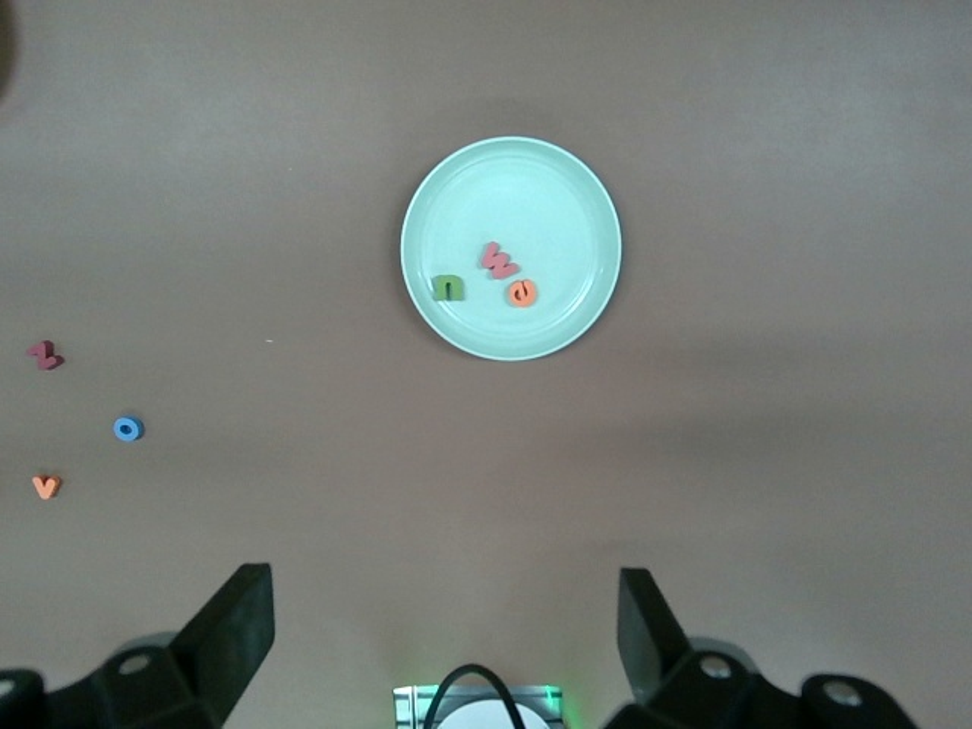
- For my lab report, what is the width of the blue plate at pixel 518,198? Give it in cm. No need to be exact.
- Roughly 20cm.
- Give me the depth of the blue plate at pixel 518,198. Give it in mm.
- Roughly 534mm.
